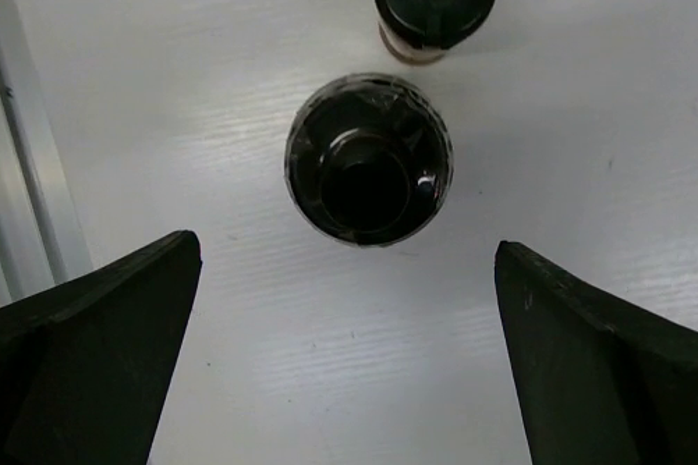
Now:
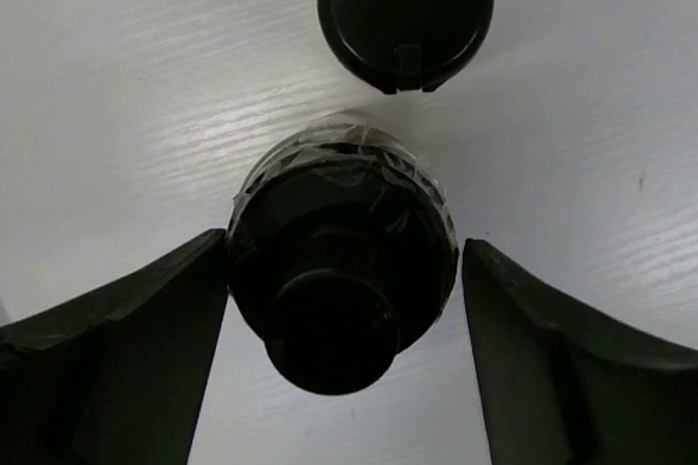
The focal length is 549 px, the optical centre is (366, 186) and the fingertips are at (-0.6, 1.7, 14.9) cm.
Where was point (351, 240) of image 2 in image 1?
[379, 141]
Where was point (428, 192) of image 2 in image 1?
[436, 120]
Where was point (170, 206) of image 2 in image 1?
[223, 142]
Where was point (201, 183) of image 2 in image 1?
[251, 125]
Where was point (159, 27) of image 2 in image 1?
out of view
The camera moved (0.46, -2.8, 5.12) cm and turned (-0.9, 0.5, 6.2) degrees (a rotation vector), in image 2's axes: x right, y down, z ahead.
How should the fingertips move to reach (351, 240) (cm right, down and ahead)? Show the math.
Match in image 1: (379, 141)
Lens distortion: small
Corrected for the turn = (379, 141) rotated by (0.9, -0.5, -6.2) degrees = (369, 131)
Shift in y = 131 - 240 = -109 px
Pixels from centre = 131 - 186 = -55 px
Depth = (focal length × move down - pixels from centre × move ahead) / shift = (549 × (-2.8) - (-55) × 5.12) / (-109) = (-1537.2 - (-281.6)) / (-109) = -1255.6 / (-109) = 11.5 cm
Right of the camera = (x - centre x) × depth / focal length = (351 - 366) × 11.5 / 549 = -0.3 cm
Down from the camera = (y - centre y) × depth / focal length = (240 - 186) × 11.5 / 549 = 1.1 cm
From the fingertips = (right, down, depth) - fingertips = (-0.3, 1.1, 11.5) - (-0.6, 1.7, 14.9) = (0.3, -0.6, -3.4) cm
Between the fingers? no
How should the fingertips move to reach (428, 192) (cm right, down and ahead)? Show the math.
Match in image 1: (436, 120)
Lens distortion: small
Corrected for the turn = (436, 120) rotated by (0.9, -0.5, -6.2) degrees = (423, 104)
Shift in y = 104 - 192 = -88 px
Pixels from centre = 104 - 186 = -82 px
Depth = (focal length × move down - pixels from centre × move ahead) / shift = (549 × (-2.8) - (-82) × 5.12) / (-88) = (-1537.2 - (-419.84)) / (-88) = -1117.36 / (-88) = 12.7 cm
Right of the camera = (x - centre x) × depth / focal length = (428 - 366) × 12.7 / 549 = 1.4 cm
Down from the camera = (y - centre y) × depth / focal length = (192 - 186) × 12.7 / 549 = 0.1 cm
From the fingertips = (right, down, depth) - fingertips = (1.4, 0.1, 12.7) - (-0.6, 1.7, 14.9) = (2.0, -1.6, -2.2) cm
Between the fingers? no
